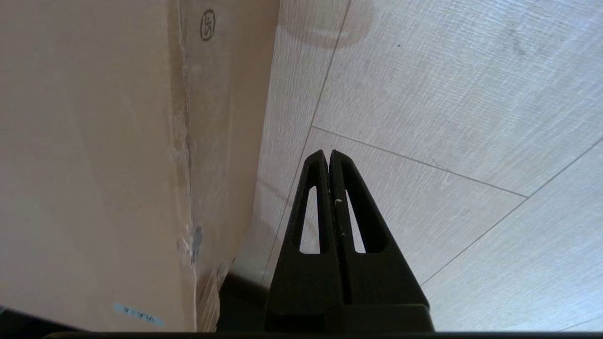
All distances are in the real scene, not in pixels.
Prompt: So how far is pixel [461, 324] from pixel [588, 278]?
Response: 18.2 centimetres.

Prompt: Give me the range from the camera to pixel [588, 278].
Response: 30.9 centimetres.

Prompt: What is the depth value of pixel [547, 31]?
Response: 17.5 centimetres.

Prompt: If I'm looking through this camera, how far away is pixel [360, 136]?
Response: 25.5 centimetres.

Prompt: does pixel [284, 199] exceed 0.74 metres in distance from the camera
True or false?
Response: False.

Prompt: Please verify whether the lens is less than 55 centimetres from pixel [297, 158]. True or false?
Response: True.

